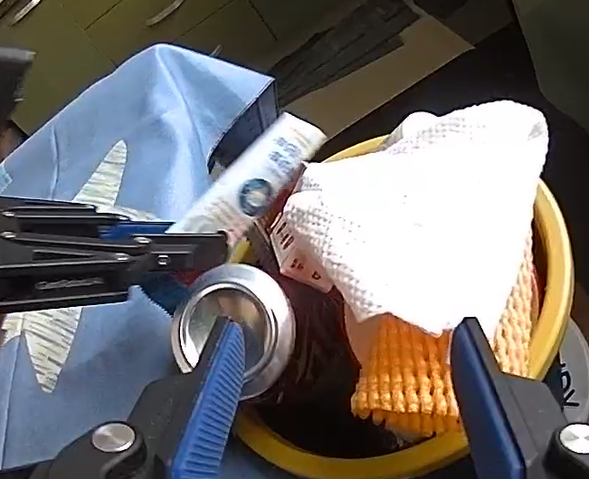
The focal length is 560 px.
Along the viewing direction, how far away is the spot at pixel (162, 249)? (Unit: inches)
About 10.1 inches
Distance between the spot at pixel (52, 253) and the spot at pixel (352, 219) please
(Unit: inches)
About 5.1 inches
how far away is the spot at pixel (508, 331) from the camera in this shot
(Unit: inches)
About 8.3 inches
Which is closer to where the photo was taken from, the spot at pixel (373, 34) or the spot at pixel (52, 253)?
The spot at pixel (52, 253)
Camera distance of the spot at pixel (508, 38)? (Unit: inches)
About 41.9 inches
